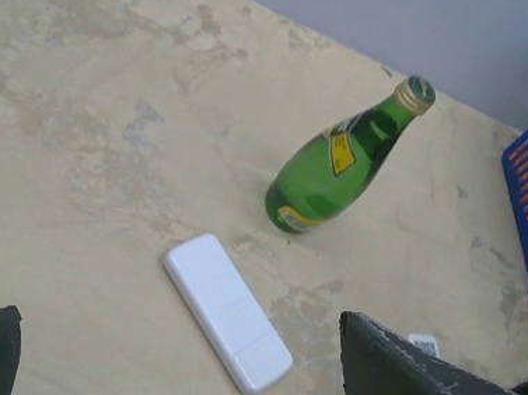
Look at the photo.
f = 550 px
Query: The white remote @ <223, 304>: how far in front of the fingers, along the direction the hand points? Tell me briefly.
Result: Roughly 171 millimetres.
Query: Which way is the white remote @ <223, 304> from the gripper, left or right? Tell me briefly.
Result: I'd say right.
